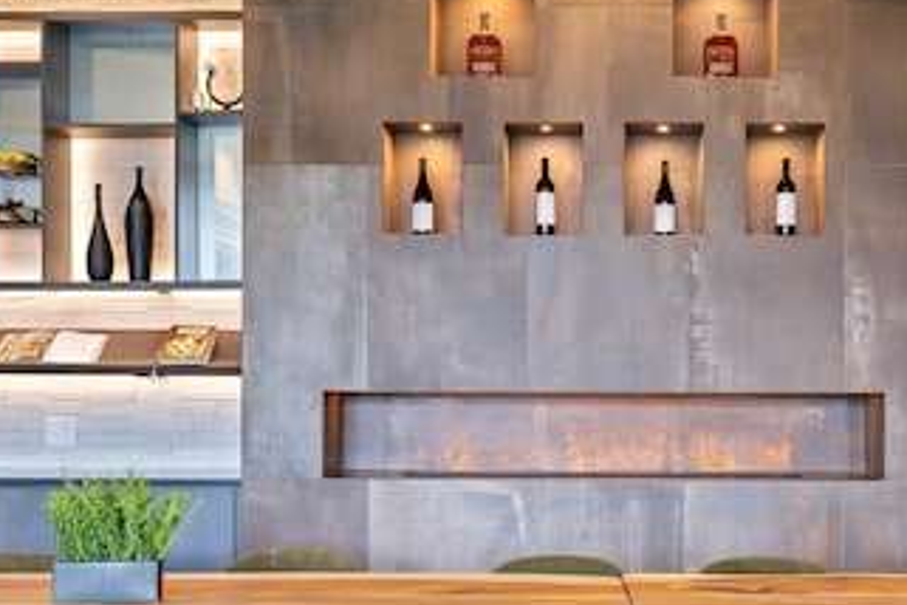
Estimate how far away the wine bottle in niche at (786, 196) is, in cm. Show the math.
Edges: (786, 156), (786, 236)
True size ~ 31.5 cm
Apparent size = 236 - 156 = 80 px
Focal length ~ 1600 px
Distance = focal length * true size / apparent size = 1600 * 31.5 / 80 = 630.0 cm
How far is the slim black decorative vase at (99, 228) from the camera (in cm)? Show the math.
Edges: (100, 183), (100, 282)
True size ~ 41.2 cm
Apparent size = 282 - 183 = 99 px
Distance = focal length * true size / apparent size = 1600 * 41.2 / 99 = 665.9 cm
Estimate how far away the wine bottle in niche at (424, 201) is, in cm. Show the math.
Edges: (423, 158), (422, 234)
True size ~ 30.4 cm
Apparent size = sqrt((423 - 422)**2 + (234 - 158)**2) = 76 px
Distance = focal length * true size / apparent size = 1600 * 30.4 / 76 = 640.0 cm
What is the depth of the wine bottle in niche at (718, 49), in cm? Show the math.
Edges: (721, 12), (721, 77)
True size ~ 26.0 cm
Apparent size = 77 - 12 = 65 px
Distance = focal length * true size / apparent size = 1600 * 26.0 / 65 = 640.0 cm
